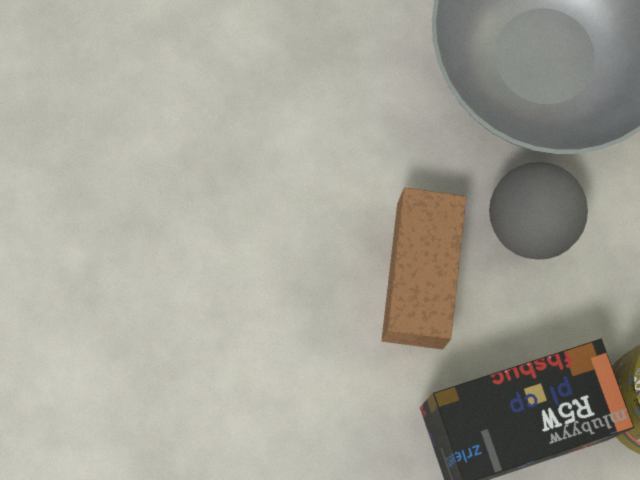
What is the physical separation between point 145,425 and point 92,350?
0.063m

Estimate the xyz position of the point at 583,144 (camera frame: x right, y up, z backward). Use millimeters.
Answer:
(181, 65, -1187)

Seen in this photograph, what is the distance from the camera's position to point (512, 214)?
1154 millimetres

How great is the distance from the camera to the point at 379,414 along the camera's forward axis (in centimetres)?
117.7

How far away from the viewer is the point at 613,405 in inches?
43.68

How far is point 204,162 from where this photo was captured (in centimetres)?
120.8

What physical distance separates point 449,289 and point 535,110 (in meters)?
0.159

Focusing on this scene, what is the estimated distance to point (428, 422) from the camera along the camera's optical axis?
1.160 metres

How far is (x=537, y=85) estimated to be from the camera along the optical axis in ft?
4.036

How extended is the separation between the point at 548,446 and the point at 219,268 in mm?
258

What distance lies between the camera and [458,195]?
1165mm

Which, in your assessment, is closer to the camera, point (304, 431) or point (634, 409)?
point (634, 409)

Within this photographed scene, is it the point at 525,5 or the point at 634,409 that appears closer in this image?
the point at 634,409

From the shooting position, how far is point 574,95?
48.43 inches

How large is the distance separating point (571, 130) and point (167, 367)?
0.326m

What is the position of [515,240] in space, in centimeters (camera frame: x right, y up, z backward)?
(13.1, 0.0, -116.0)

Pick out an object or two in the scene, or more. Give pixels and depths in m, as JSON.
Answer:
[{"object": "box", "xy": [424, 268], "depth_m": 1.153}]
